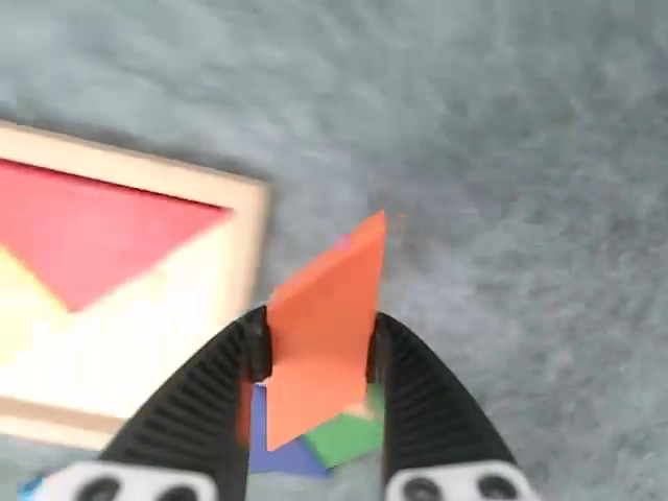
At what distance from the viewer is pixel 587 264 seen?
6.66 inches

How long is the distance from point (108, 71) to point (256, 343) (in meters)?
0.101

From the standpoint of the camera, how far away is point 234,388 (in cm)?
9.5

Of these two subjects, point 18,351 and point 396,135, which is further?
point 18,351

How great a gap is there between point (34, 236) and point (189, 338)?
0.063 meters

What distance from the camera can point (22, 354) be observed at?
183 mm

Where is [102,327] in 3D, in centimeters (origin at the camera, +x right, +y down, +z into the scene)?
(-8.3, 3.1, 17.6)

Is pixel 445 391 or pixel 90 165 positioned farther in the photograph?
pixel 90 165

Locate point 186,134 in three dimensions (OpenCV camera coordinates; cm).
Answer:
(-4.6, -3.6, 15.5)

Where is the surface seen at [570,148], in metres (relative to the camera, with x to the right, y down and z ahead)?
(0.079, -0.031, 0.156)

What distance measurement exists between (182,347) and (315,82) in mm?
107

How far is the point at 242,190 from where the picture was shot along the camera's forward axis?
15.3 centimetres

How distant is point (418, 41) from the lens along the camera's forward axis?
0.144m

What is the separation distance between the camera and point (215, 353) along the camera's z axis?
0.104 meters

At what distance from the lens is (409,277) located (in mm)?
173

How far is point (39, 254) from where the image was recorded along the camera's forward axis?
6.38 inches

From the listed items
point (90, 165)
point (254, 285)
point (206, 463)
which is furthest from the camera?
point (254, 285)

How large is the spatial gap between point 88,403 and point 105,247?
7.1 centimetres

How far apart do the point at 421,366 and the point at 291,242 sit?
0.079 meters

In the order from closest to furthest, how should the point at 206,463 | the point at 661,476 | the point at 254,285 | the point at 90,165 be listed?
the point at 206,463
the point at 90,165
the point at 254,285
the point at 661,476

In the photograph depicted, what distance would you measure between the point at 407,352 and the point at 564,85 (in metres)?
0.101

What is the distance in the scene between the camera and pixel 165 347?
0.179 metres

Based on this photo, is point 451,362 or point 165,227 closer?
point 165,227
